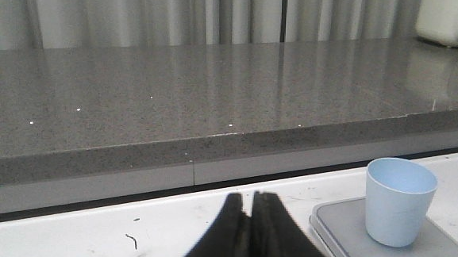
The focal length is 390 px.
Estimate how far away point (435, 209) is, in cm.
58.8
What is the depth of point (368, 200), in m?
0.448
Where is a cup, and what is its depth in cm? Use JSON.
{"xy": [394, 191], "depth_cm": 40.9}
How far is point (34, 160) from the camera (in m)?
0.517
